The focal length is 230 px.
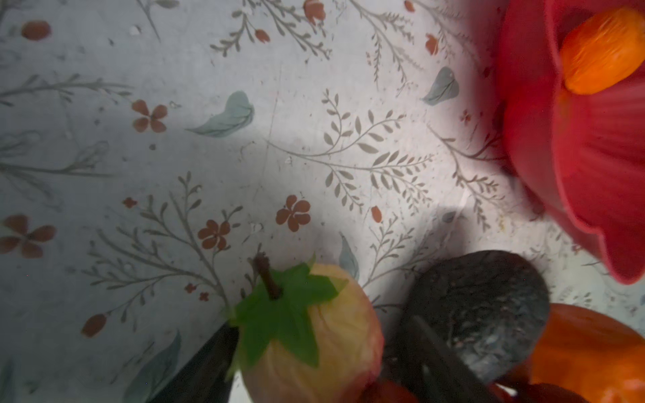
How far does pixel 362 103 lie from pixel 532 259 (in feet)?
0.627

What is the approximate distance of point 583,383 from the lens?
0.138 m

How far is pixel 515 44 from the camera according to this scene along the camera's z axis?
0.397ft

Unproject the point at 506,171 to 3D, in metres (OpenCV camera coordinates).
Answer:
(0.139, -0.021, 0.170)

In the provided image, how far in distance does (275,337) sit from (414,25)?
166mm

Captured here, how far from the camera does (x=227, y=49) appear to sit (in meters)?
0.097

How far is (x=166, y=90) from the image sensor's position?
8.9 cm

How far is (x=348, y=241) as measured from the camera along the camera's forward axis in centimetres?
12.2

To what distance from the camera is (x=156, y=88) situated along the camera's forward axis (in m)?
0.088

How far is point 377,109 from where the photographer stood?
0.127 meters

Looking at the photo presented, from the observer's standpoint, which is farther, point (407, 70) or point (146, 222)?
point (407, 70)

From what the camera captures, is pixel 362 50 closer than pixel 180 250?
No

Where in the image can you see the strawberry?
[328,335]

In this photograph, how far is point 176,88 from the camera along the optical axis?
9.1cm

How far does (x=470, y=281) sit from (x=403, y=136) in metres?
0.081

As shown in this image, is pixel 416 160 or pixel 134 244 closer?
pixel 134 244

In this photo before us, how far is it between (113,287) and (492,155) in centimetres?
22.6

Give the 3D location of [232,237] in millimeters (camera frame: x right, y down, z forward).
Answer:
(-40, 15, 100)
